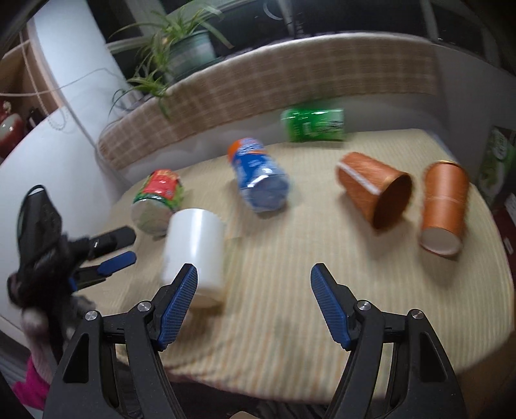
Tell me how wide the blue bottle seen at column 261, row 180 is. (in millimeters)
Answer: 57 millimeters
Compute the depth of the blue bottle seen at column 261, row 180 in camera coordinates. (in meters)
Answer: 0.233 meters
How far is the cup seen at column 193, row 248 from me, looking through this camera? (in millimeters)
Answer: 189 millimeters
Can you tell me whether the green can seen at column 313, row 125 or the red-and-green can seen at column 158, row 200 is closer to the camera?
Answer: the red-and-green can
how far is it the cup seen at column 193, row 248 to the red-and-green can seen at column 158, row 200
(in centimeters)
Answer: 12.9 centimeters
